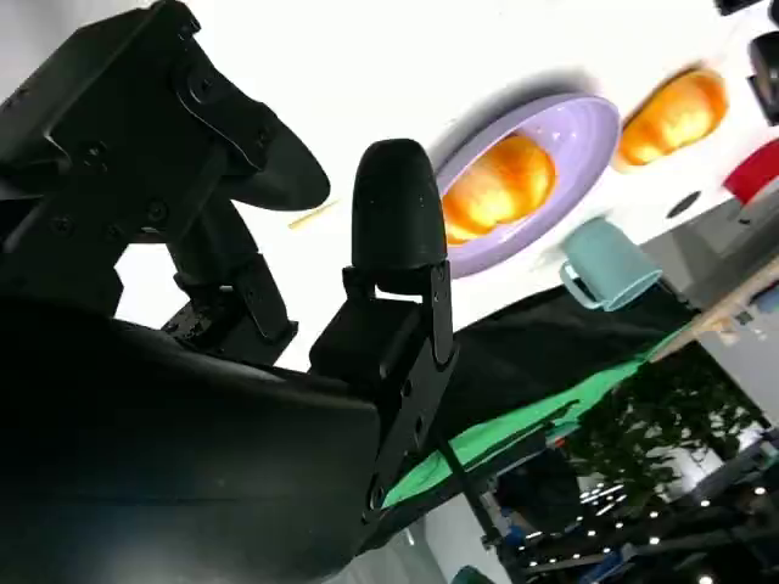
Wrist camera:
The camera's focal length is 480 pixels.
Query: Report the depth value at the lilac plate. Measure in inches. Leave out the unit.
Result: 15.7
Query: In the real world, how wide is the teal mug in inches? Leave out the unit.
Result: 4.4
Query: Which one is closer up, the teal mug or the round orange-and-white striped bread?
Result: round orange-and-white striped bread
